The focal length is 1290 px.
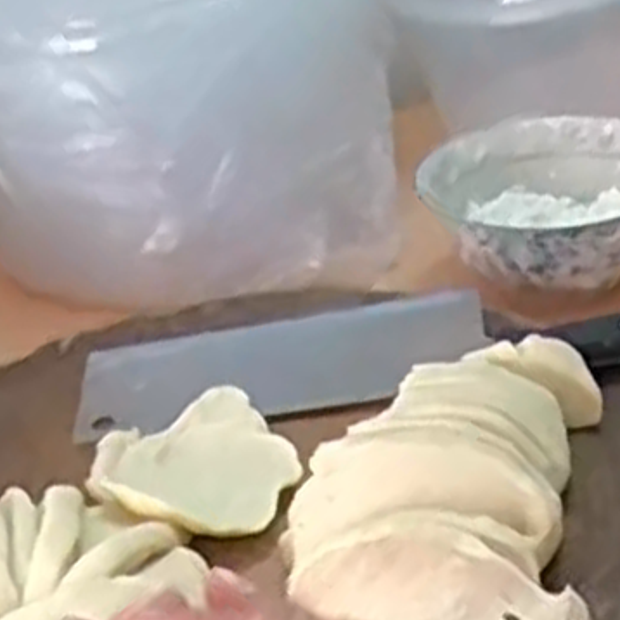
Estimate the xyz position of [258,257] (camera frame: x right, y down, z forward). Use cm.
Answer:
(-2.7, -2.8, 71.6)

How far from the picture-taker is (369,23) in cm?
75.3

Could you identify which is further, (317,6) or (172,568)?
(317,6)

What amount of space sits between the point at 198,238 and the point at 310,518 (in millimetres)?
291

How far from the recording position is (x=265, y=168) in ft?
2.365

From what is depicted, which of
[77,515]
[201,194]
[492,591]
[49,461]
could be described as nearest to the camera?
[492,591]

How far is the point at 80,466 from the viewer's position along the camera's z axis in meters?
0.533

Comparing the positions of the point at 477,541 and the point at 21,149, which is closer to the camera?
the point at 477,541

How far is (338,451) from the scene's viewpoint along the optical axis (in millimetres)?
456

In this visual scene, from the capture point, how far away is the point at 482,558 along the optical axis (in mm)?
413

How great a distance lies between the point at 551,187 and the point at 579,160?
0.022 m

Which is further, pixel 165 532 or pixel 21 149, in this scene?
pixel 21 149

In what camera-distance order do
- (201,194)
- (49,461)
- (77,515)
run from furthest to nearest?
(201,194) → (49,461) → (77,515)

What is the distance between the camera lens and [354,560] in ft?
1.388

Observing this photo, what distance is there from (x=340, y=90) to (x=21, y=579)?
0.393 meters

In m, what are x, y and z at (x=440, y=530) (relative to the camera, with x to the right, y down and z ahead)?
(0.043, 0.073, 0.419)

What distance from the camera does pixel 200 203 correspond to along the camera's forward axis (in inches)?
27.61

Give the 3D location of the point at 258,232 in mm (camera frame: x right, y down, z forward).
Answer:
(-27, -42, 716)

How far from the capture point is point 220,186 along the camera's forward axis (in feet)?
2.322

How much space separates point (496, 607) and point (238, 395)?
0.584 ft

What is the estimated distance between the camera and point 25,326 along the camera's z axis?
0.746 meters

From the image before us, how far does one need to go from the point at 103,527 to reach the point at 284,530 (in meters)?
0.066
